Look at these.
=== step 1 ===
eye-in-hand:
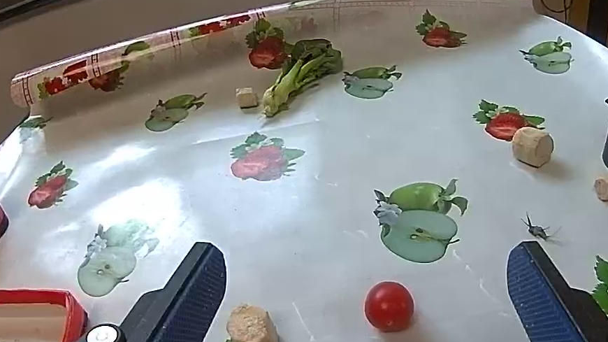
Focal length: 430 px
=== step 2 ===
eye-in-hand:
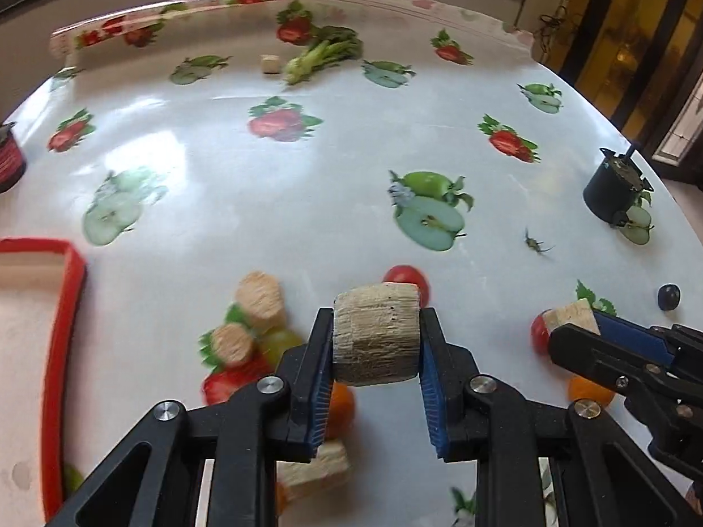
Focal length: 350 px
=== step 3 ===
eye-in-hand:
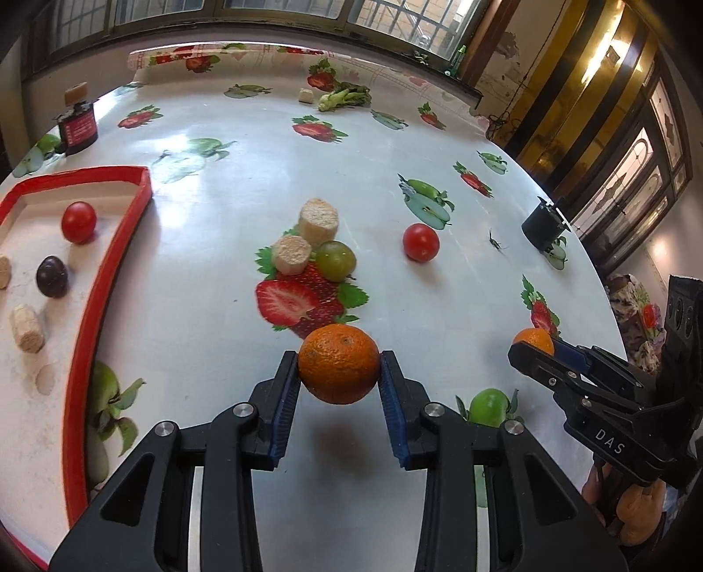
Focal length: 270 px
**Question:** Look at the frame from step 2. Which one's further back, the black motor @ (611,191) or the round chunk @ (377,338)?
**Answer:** The black motor lies farther out.

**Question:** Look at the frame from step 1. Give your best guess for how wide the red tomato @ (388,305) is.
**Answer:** About 3.1 cm across.

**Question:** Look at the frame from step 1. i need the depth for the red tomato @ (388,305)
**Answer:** 24.8 cm or so.

